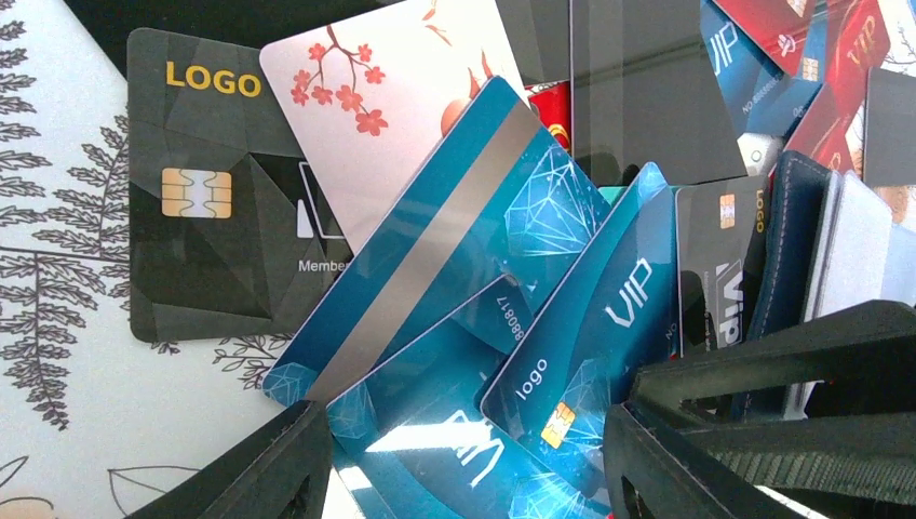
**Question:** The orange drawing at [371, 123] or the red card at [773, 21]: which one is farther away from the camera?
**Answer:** red card

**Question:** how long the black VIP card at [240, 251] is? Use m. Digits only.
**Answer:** 0.054

